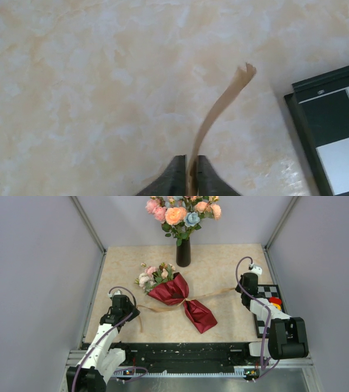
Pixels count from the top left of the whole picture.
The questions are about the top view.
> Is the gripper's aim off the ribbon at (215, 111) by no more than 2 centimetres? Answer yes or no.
no
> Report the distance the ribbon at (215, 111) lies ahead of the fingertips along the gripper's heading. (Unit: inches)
Roughly 3.3 inches.
